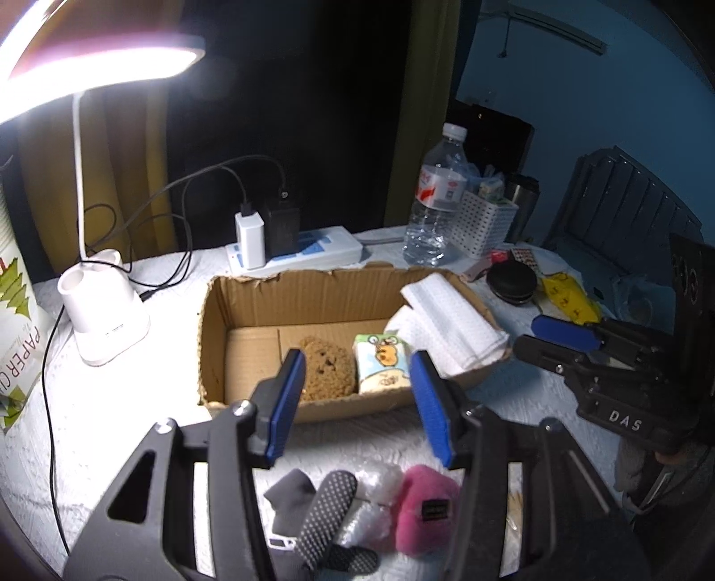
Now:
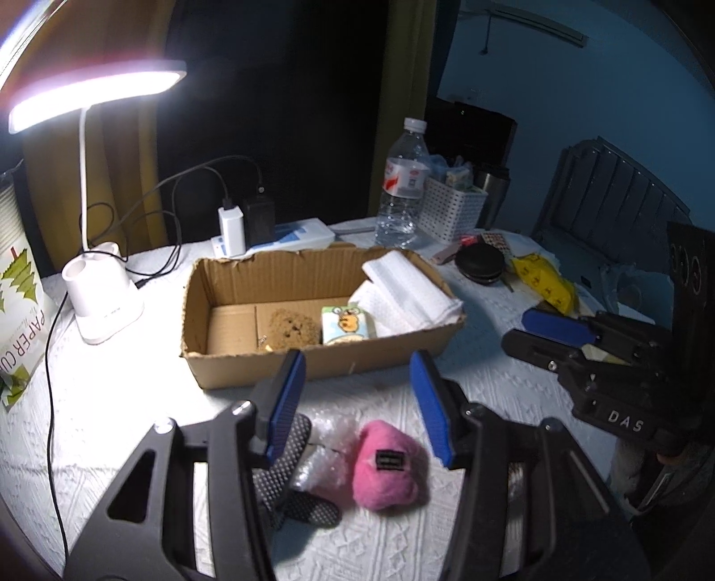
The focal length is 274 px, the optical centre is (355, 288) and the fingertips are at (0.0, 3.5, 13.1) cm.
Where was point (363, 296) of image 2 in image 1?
[402, 325]
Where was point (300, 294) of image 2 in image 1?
[329, 317]
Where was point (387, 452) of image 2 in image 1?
[433, 502]
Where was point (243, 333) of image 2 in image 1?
[265, 362]
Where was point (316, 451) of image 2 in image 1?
[361, 507]
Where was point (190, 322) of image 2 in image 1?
[206, 357]
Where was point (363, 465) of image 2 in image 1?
[407, 515]
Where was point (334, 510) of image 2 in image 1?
[373, 558]
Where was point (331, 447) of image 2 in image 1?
[377, 502]
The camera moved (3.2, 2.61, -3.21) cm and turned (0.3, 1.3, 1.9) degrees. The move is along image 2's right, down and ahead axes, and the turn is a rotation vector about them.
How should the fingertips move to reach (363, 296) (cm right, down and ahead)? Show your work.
Same point in image 1: (402, 325)
Lens distortion: small
Corrected for the turn = (402, 325) rotated by (-0.3, -1.3, -1.9) degrees = (397, 325)
Disparity in x = 397 - 363 = 34 px
Pixels from centre = 397 - 355 = 42 px
Depth = (focal length × move right - pixels from centre × move ahead) / disparity = (274 × 3.2 - 42 × (-3.21)) / 34 = (876.8 - (-134.82)) / 34 = 1011.62 / 34 = 29.8 cm
Right of the camera = (x - centre x) × depth / focal length = (363 - 355) × 29.8 / 274 = 0.9 cm
Down from the camera = (y - centre y) × depth / focal length = (296 - 288) × 29.8 / 274 = 0.9 cm
Offset = (right, down, depth) - fingertips = (0.9, 0.9, 29.8) - (0.0, 3.5, 13.1) = (0.9, -2.6, 16.7) cm
If I closed now, would that point be between the fingertips? no
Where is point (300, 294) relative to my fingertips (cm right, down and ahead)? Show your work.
Same point in image 1: (329, 317)
Lens distortion: small
Corrected for the turn = (329, 317) rotated by (-0.3, -1.3, -1.9) degrees = (324, 319)
Disparity in y = 319 - 294 = 25 px
Pixels from centre = 319 - 288 = 31 px
Depth = (focal length × move down - pixels from centre × move ahead) / disparity = (274 × 2.61 - 31 × (-3.21)) / 25 = (715.14 - (-99.51)) / 25 = 814.65 / 25 = 32.6 cm
Right of the camera ≈ -6.7 cm
Down from the camera ≈ 0.8 cm
Offset = (right, down, depth) - fingertips = (-6.7, 0.8, 32.6) - (0.0, 3.5, 13.1) = (-6.7, -2.7, 19.5) cm
If I closed now, would that point be between the fingertips? no
